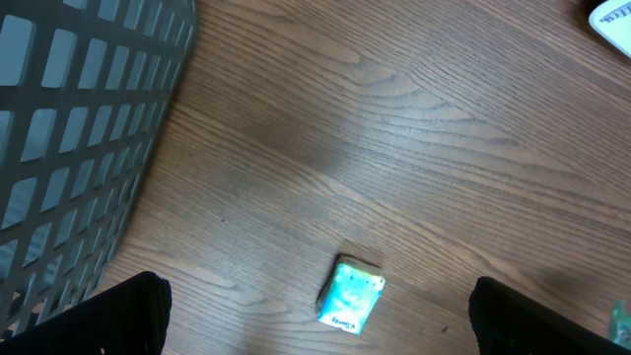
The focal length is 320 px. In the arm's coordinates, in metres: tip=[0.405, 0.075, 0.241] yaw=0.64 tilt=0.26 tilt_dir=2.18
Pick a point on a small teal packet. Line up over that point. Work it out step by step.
Small teal packet: at (351, 294)
Spot straight below the gripper: (314, 164)
Offset right in the image ≈ 0.040 m
Offset up in the image ≈ -0.134 m
Image right, in the arm's axes = (cos(yaw), sin(yaw)) = (cos(0.64), sin(0.64)) = (0.802, 0.597)
Image up, in the arm's axes = (-sin(yaw), cos(yaw)) = (-0.597, 0.802)
Move = offset right × image right + offset up × image up = 0.040 × (0.802, 0.597) + (-0.134) × (-0.597, 0.802) = (0.112, -0.084) m
Target = tip + move = (0.405, 0.075) + (0.112, -0.084) = (0.517, -0.009) m
Length of the move = √(0.112² + (-0.084)²) = 0.140 m
Already lined up (within 0.02 m)? 0.140 ≥ 0.02, so no
